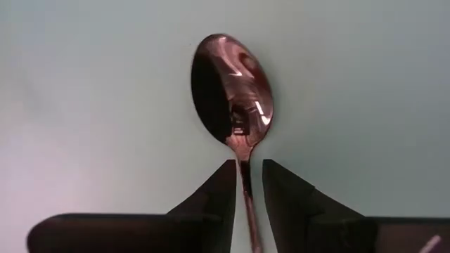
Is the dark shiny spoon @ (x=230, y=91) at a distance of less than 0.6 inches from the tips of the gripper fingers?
no
